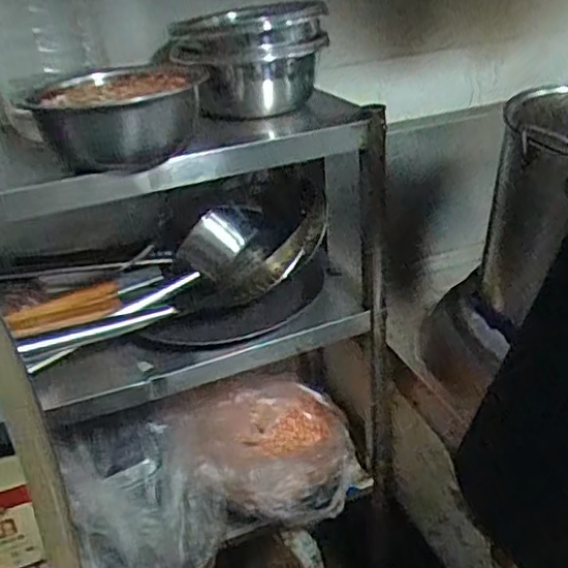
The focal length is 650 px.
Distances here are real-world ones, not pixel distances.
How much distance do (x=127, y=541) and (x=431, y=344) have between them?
0.580 meters

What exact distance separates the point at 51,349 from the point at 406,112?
2.515 feet

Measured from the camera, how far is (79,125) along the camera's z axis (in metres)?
0.736

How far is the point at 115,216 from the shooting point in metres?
1.161

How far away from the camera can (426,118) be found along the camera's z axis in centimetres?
127.0

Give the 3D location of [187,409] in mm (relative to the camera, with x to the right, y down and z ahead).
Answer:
(-173, 225, 1174)

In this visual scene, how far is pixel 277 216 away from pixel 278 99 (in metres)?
0.204

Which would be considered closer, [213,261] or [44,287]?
[213,261]

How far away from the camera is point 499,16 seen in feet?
4.264

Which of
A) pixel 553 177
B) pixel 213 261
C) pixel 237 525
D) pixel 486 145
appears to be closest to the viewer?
pixel 553 177

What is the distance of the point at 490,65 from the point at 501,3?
0.119 meters

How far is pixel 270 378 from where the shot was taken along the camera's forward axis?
1315 mm

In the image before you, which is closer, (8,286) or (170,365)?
(170,365)

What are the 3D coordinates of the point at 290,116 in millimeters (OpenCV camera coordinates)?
(10, -253, 984)

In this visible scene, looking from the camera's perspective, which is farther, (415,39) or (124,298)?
(415,39)

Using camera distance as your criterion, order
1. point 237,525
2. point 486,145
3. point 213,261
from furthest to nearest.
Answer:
point 486,145 → point 237,525 → point 213,261

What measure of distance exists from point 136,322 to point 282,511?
42.6cm

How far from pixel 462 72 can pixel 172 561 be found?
1.044 meters

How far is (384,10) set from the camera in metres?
1.087

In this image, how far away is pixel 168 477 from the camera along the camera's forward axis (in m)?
1.097

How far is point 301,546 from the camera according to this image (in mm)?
1602

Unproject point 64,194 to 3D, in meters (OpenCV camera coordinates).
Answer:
(-0.265, -0.108, 0.794)

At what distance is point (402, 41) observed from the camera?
3.821ft
